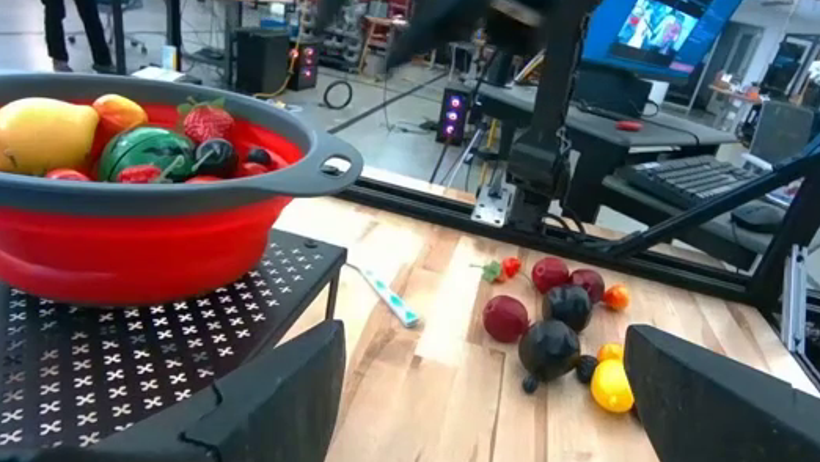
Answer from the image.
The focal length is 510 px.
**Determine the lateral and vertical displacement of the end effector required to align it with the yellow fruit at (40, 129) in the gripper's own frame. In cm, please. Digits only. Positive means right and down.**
-22.3, -2.7

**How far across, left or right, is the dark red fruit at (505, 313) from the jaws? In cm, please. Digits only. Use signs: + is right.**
5.5

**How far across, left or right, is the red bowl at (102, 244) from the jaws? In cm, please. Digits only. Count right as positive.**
-14.7

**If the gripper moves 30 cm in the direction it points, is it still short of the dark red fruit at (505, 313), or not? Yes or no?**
yes

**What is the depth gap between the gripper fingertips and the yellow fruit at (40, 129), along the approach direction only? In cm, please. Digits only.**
17.5

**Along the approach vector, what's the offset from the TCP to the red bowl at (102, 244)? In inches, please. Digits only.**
3.7

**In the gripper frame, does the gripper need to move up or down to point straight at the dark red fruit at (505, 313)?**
down

